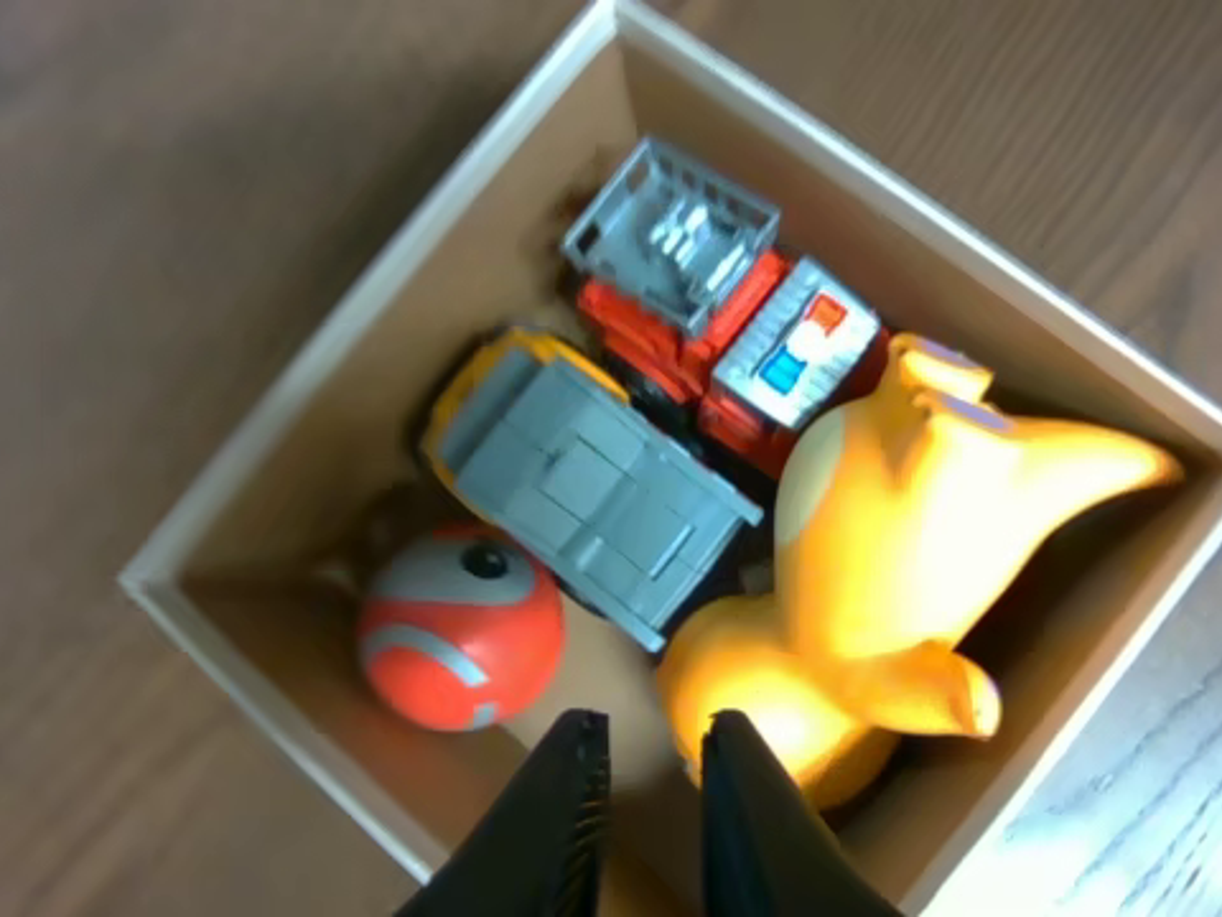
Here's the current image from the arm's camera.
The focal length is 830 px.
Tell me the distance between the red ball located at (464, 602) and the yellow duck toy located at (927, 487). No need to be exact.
Roughly 12 cm

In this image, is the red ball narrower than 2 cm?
No

